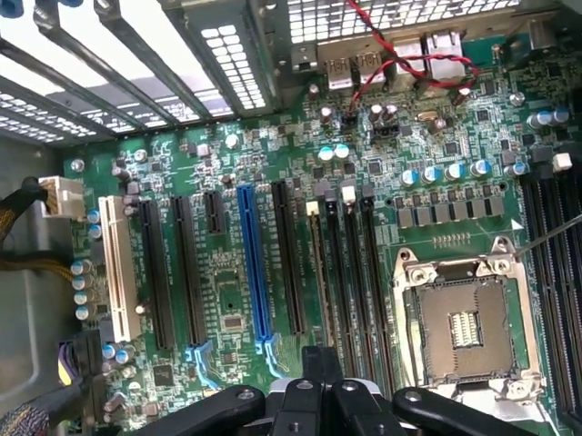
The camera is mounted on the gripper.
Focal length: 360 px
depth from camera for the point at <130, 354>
0.217 m or so.
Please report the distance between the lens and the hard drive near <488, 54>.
I can't answer that: there isn't a hard drive in the photo.
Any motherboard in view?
yep
